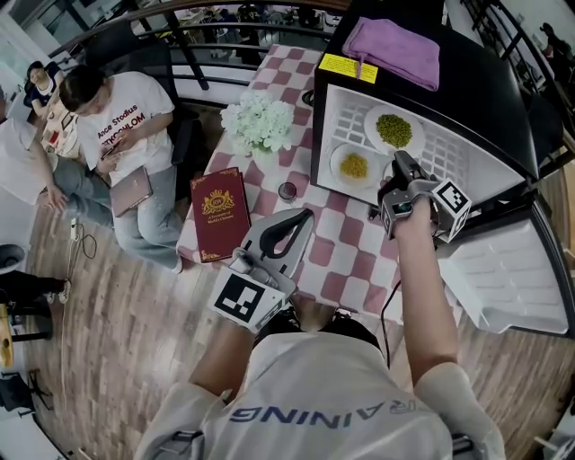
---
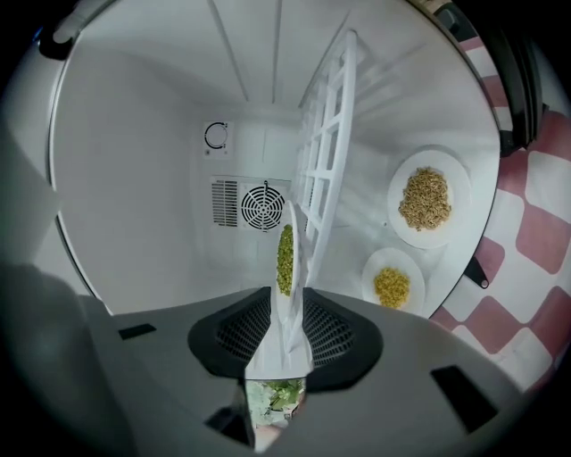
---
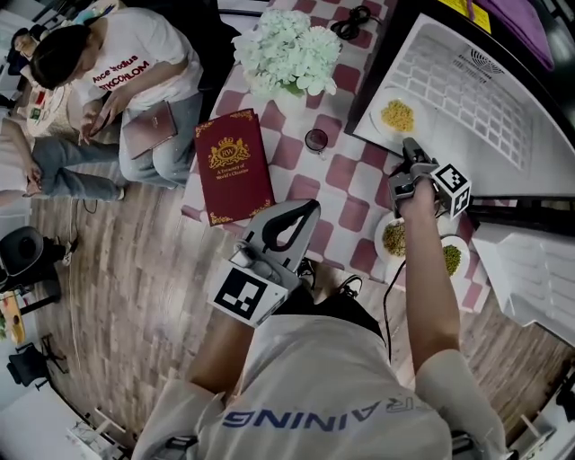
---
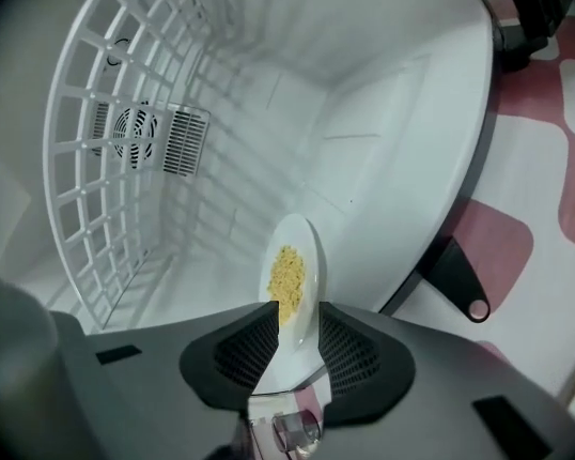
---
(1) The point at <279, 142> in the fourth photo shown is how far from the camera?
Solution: 216 mm
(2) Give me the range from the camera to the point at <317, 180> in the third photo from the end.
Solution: 109 mm
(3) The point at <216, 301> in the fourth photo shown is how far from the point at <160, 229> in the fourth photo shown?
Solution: 155 mm
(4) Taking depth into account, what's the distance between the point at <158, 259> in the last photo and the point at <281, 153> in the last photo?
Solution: 257 mm
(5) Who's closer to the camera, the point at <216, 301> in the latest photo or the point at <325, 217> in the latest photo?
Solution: The point at <325, 217> in the latest photo
